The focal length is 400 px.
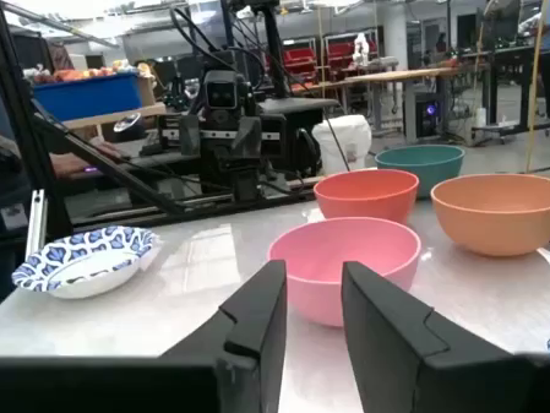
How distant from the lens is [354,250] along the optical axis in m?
0.471

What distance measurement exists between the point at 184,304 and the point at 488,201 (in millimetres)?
428

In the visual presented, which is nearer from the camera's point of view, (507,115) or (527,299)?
(527,299)

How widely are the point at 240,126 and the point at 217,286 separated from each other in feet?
0.772

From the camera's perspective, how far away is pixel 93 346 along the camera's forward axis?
1.321ft

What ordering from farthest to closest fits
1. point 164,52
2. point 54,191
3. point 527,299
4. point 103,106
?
1. point 164,52
2. point 103,106
3. point 54,191
4. point 527,299

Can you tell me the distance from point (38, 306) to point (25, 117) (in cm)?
34.0

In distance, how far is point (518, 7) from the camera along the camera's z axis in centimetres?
399.8

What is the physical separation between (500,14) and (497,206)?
450.7cm

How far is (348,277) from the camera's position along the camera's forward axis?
0.096m

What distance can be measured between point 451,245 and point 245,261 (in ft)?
0.919

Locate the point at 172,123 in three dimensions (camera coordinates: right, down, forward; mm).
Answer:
(-155, -125, 590)

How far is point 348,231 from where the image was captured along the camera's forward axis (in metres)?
0.474

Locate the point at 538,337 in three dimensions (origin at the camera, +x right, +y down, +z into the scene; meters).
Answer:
(0.226, 0.113, 0.335)

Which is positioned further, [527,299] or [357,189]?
[357,189]

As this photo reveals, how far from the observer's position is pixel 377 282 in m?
0.088

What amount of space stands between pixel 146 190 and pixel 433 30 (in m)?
4.783

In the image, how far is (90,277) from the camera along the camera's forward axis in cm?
48.7

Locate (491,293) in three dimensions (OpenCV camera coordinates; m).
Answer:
(0.225, 0.090, 0.406)

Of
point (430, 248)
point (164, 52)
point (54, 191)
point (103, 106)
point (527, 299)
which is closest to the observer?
point (527, 299)

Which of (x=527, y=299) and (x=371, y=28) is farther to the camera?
(x=371, y=28)

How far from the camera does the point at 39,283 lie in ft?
1.696

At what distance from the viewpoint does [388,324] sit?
2.81 inches
